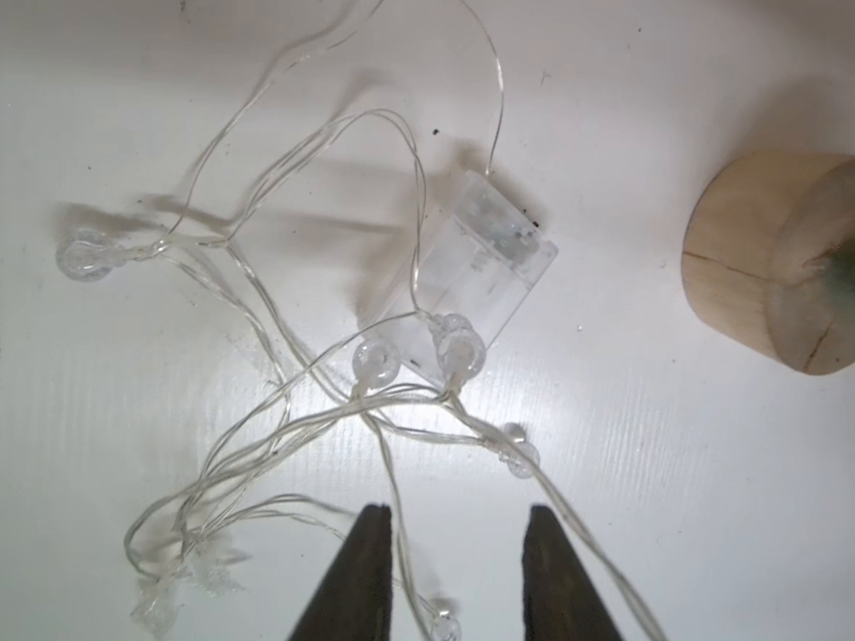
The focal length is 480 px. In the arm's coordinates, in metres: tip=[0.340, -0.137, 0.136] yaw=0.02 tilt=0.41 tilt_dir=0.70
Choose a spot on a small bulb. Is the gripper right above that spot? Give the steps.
Small bulb: at (445, 635)
Where the gripper would land: (370, 326)
Gap right in the image ≈ 0.033 m
Gap up in the image ≈ -0.172 m
Image right, in the arm's axes = (cos(yaw), sin(yaw)) = (cos(0.02), sin(0.02)) = (1.000, 0.020)
Image up, in the arm's axes = (-sin(yaw), cos(yaw)) = (-0.020, 1.000)
Move = gap right * image right + gap up * image up = 0.033 * (1.000, 0.020) + (-0.172) * (-0.020, 1.000) = (0.036, -0.171) m
Target = tip + move = (0.340, -0.137) + (0.036, -0.171) = (0.376, -0.308) m
Distance to move = sqrt(0.036^2 + (-0.171)^2) = 0.175 m
Lined up (within 0.02 m)? 0.175 >= 0.02, so no
